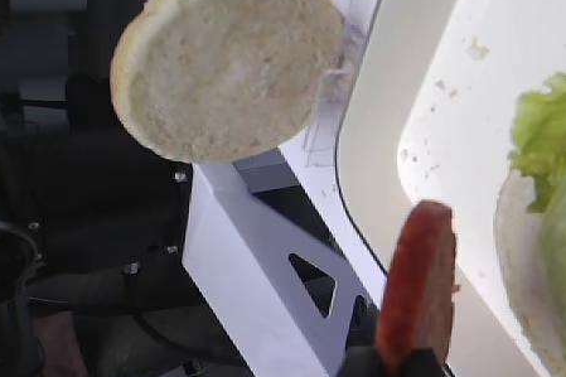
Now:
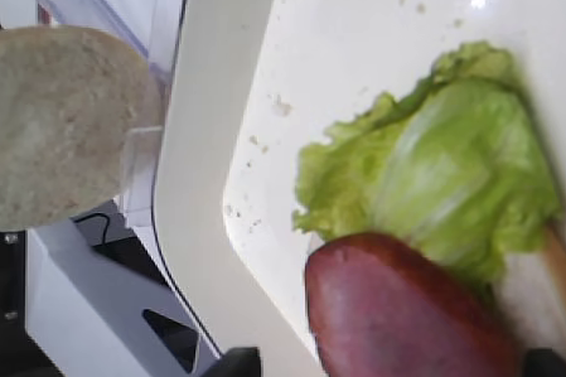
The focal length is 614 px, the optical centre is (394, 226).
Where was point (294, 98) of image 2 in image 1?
[491, 42]
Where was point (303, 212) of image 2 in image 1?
[519, 153]
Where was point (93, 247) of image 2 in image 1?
[252, 192]
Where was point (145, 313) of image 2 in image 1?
[291, 257]
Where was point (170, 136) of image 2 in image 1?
[363, 77]
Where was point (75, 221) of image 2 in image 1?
[237, 165]
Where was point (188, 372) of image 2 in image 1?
[324, 317]
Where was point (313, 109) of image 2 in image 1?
[515, 50]
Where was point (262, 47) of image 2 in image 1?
out of view
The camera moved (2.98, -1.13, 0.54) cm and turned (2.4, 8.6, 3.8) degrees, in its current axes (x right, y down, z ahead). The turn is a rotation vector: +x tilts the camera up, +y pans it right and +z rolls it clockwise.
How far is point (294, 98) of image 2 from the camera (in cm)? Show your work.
Match in image 1: (491, 42)
Lens distortion: small
With the camera's turn undone = (491, 42) rotated by (-2.4, -8.6, -3.8) degrees = (386, 69)
Disparity in x = 386 − 294 = 92 px
Pixels from centre = 386 − 394 = -8 px
Depth = (focal length × move right − pixels from centre × move ahead) ÷ disparity = (614 × 2.98 − (-8) × 0.54) ÷ 92 = (1829.72 − (-4.32)) ÷ 92 = 1834.04 ÷ 92 = 19.9 cm
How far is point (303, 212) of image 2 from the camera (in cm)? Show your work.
Match in image 1: (519, 153)
Lens distortion: small
With the camera's turn undone = (519, 153) rotated by (-2.4, -8.6, -3.8) degrees = (421, 175)
Disparity in x = 421 − 303 = 118 px
Pixels from centre = 421 − 394 = 27 px
Depth = (focal length × move right − pixels from centre × move ahead) ÷ disparity = (614 × 2.98 − 27 × 0.54) ÷ 118 = (1829.72 − 14.58) ÷ 118 = 1815.14 ÷ 118 = 15.4 cm
